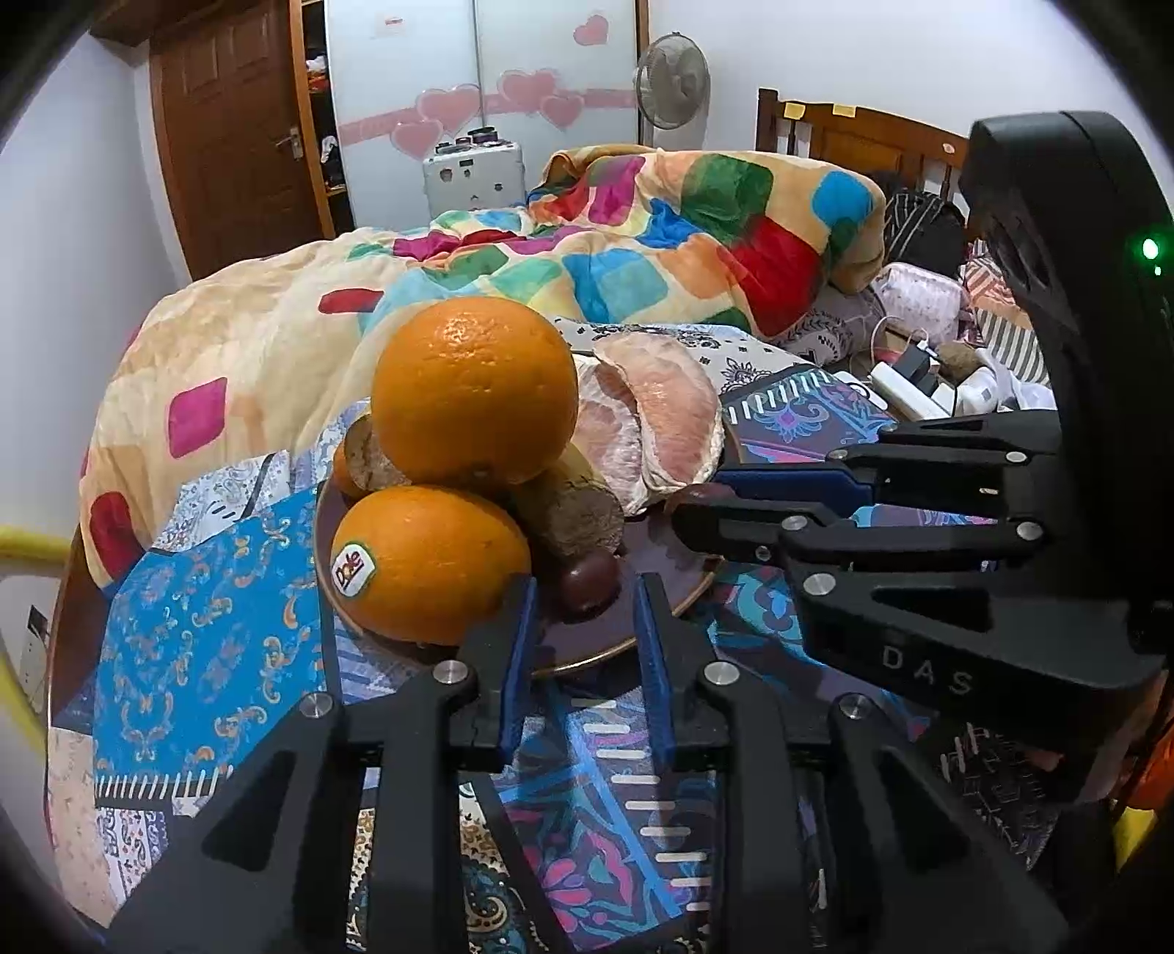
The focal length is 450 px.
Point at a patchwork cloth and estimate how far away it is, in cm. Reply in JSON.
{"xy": [250, 359], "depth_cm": 38.2}
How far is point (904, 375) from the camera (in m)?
0.53
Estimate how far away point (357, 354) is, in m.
0.37
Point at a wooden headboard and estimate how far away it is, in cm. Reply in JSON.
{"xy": [853, 137], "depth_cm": 89.2}
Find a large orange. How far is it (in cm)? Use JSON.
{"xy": [475, 392], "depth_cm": 11.3}
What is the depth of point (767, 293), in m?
0.51
